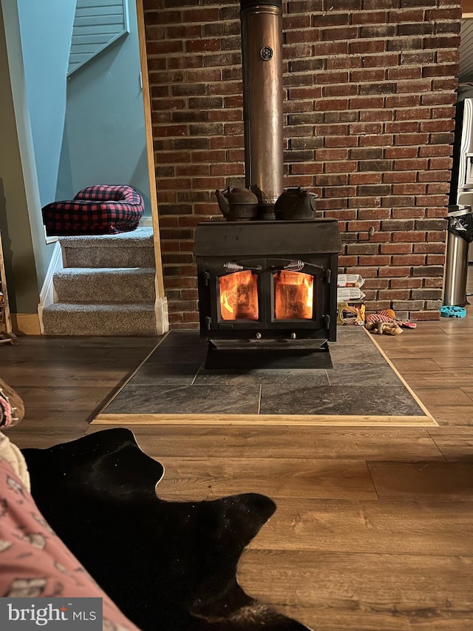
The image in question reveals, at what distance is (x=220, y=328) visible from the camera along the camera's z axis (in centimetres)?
233

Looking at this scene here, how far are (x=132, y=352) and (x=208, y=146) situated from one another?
4.38 feet

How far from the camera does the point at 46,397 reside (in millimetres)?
2209

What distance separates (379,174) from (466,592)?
248 cm

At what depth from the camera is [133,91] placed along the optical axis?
4535 millimetres

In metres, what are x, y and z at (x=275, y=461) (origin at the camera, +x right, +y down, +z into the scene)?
(0.13, 0.49, 1.64)

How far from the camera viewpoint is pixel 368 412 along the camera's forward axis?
1.94 metres

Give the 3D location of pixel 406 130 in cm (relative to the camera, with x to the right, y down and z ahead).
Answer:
(103, -112, 296)

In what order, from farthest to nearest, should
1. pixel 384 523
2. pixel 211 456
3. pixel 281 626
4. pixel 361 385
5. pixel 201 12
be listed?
pixel 201 12 → pixel 361 385 → pixel 211 456 → pixel 384 523 → pixel 281 626

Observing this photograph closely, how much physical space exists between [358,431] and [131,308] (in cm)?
186

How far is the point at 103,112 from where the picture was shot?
4574 millimetres

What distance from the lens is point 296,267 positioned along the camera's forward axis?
2.23 meters

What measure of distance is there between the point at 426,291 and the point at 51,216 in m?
2.75

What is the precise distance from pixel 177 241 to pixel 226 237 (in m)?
0.95

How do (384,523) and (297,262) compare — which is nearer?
(384,523)

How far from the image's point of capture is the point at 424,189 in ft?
9.98

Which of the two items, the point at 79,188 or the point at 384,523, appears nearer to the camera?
the point at 384,523

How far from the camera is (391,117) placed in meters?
2.95

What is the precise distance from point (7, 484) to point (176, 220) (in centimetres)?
257

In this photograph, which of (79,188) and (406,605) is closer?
(406,605)

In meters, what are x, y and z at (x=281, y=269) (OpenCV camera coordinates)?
(0.21, -0.21, 2.24)

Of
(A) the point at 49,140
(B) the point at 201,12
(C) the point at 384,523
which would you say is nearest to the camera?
(C) the point at 384,523

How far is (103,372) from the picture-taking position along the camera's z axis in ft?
8.30
